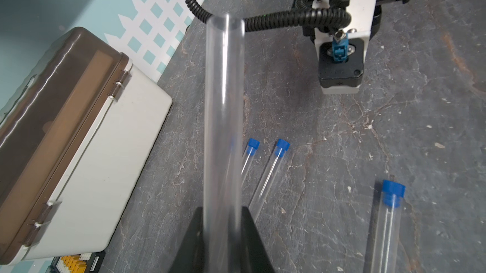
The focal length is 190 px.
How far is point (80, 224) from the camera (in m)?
0.299
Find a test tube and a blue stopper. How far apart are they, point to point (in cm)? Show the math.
Test tube: at (388, 225), depth ≈ 17.4 cm
Blue stopper: at (393, 189), depth ≈ 17.3 cm
Difference in the image plane ≈ 3.2 cm
Depth difference = 17.4 - 17.3 = 0.1 cm
Distance = √(difference in the image plane² + depth difference²) = √(3.2² + 0.1²) = 3.2 cm
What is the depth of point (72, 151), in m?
0.286
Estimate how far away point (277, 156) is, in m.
0.256
